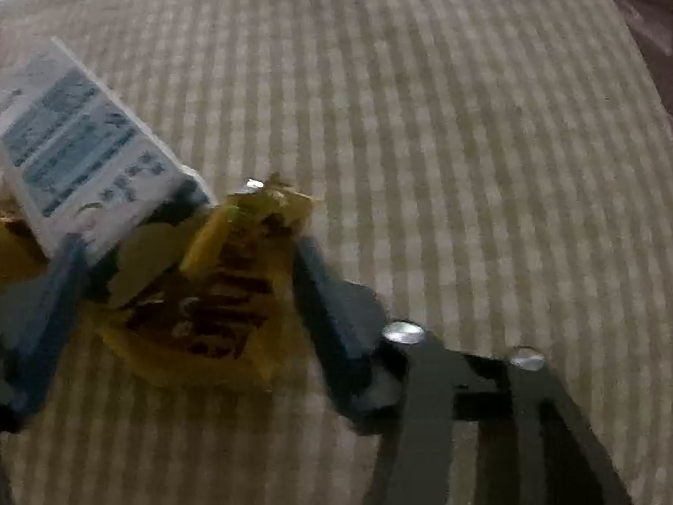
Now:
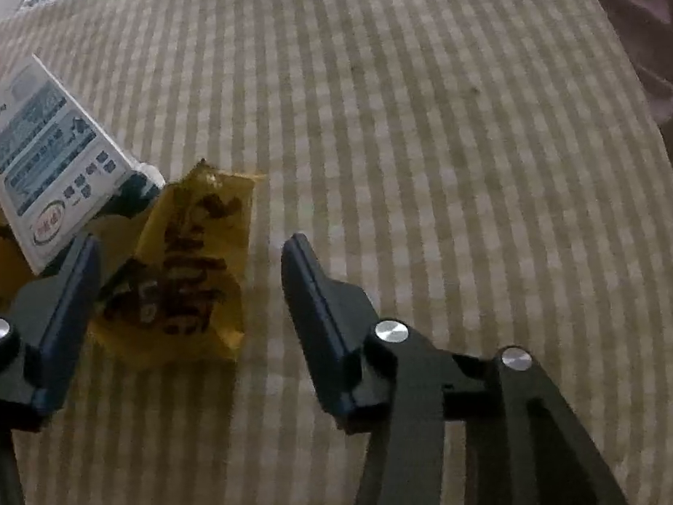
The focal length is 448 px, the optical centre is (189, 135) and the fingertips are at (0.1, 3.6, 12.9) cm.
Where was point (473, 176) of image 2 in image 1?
[517, 197]
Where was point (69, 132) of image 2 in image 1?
[103, 126]
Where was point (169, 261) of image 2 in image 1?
[213, 276]
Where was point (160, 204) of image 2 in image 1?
[218, 217]
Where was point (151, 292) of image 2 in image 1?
[190, 309]
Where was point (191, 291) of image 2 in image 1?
[227, 310]
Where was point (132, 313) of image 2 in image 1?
[160, 328]
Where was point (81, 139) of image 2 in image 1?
[119, 136]
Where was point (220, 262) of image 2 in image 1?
[267, 283]
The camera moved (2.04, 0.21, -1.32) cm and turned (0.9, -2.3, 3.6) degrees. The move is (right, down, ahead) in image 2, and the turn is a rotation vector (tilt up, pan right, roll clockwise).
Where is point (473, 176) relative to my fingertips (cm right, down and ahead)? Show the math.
In image 1: (517, 197)
Lens distortion: too large to triangulate
Depth ≈ 12.8 cm
Right of the camera ≈ 9.5 cm
Down from the camera ≈ 1.4 cm
From the fingertips = (right, down, depth) − fingertips = (9.5, 1.4, 12.8) − (0.1, 3.6, 12.9) = (9.4, -2.2, -0.1) cm
Between the fingers? no
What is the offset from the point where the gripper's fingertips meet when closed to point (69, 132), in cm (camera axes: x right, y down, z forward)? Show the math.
In image 1: (103, 126)
Lens distortion: small
Corrected for the turn = (103, 126) rotated by (-0.9, 2.3, -3.6) degrees = (121, 138)
Shift in x = 121 − 69 = 52 px
Pixels from centre = 121 − 189 = -68 px
Depth = (focal length × move right − pixels from centre × move ahead) ÷ shift = (448 × 2.04 − (-68) × (-1.32)) ÷ 52 = (913.92 − 89.76) ÷ 52 = 824.16 ÷ 52 = 15.8 cm
Right of the camera = (x − centre x) × depth ÷ focal length = (69 − 189) × 15.8 ÷ 448 = -4.2 cm
Down from the camera = (y − centre y) × depth ÷ focal length = (132 − 135) × 15.8 ÷ 448 = -0.1 cm
From the fingertips = (right, down, depth) − fingertips = (-4.2, -0.1, 15.8) − (0.1, 3.6, 12.9) = (-4.3, -3.7, 2.9) cm
Between the fingers? no
